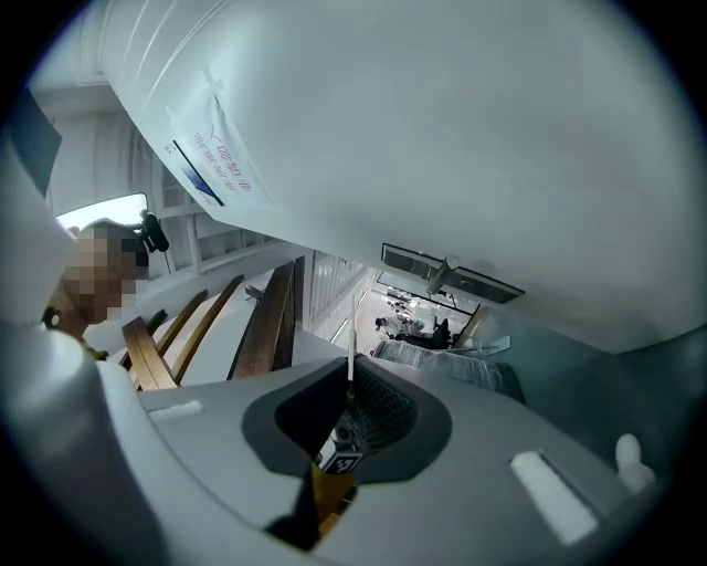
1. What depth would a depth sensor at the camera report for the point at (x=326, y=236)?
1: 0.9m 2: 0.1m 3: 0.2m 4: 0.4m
4
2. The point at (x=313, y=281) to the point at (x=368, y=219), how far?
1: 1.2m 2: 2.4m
2
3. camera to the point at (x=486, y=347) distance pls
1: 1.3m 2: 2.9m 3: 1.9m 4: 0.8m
1
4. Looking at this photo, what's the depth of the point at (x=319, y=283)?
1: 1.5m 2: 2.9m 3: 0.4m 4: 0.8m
2
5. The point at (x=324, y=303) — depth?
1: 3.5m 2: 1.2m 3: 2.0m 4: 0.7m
1
